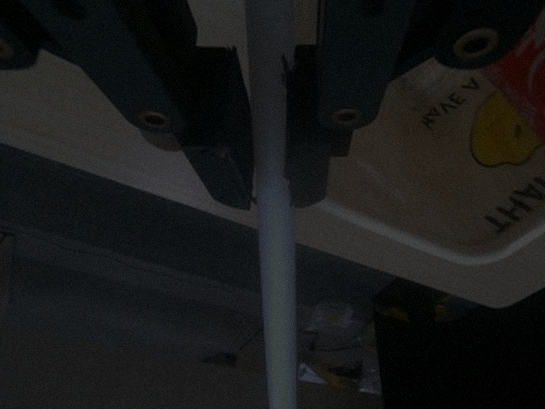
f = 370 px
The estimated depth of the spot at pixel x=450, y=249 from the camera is 0.21 meters.
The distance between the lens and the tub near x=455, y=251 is 0.21 meters.
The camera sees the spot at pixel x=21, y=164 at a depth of 1.20 meters.
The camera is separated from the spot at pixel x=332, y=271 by 1.53 meters.
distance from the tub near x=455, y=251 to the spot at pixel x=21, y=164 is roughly 1.33 meters
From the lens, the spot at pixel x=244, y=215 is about 0.41 meters away.
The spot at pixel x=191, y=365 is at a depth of 1.47 meters.
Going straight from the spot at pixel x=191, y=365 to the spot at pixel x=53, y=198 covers 0.78 meters.
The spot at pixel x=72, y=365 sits 1.29 meters from the camera.
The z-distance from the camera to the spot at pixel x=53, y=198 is 1.30 meters.
